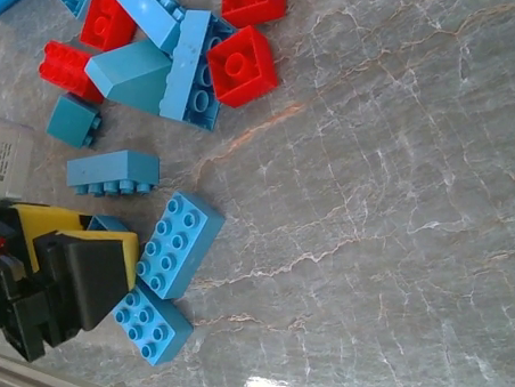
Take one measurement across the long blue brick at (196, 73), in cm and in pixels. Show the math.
Real size ≈ 6.2 cm
Endpoints: (185, 121), (212, 14)
Size in the image = √((212 - 185)² + (121 - 14)²) = 110 px
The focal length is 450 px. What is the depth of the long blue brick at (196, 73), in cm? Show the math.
Distance from the camera = focal length × real size / size in the image = 450 × 6.2 / 110 = 25.4 cm
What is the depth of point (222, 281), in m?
0.28
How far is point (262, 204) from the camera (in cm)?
26.7
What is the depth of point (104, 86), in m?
0.28
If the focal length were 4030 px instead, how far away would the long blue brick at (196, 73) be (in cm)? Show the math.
Distance from the camera = focal length × real size / size in the image = 4030 × 6.2 / 110 = 227.1 cm
